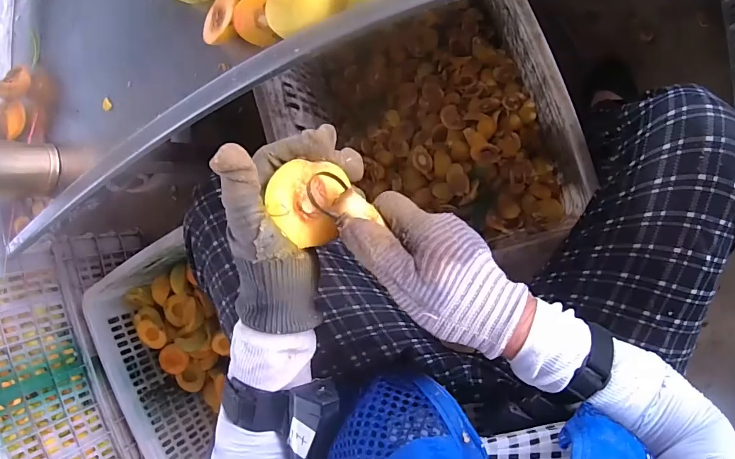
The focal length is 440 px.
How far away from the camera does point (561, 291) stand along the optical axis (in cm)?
34.3

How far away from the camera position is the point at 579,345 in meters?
0.261

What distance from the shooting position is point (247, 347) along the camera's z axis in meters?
0.293

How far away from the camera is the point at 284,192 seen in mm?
289

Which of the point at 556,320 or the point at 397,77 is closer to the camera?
the point at 556,320

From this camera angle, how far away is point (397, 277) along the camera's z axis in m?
0.271

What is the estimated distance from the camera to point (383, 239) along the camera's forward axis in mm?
275

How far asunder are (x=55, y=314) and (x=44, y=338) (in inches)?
2.04

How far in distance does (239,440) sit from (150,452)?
54.4 cm

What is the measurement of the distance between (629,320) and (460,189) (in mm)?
352

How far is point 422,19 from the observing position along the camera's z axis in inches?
28.21

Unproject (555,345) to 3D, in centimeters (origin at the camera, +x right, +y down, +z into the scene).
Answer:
(12.5, 7.4, 26.1)

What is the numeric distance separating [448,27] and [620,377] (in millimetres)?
641

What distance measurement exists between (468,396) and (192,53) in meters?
0.449

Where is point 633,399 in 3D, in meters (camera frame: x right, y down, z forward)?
(0.189, 0.115, 0.248)

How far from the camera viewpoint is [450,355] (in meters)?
0.397

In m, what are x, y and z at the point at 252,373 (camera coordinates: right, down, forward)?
(-0.083, 0.102, 0.292)

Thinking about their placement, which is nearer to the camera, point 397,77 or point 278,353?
point 278,353

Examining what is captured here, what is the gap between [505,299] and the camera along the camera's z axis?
0.272 meters

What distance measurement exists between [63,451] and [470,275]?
760 millimetres
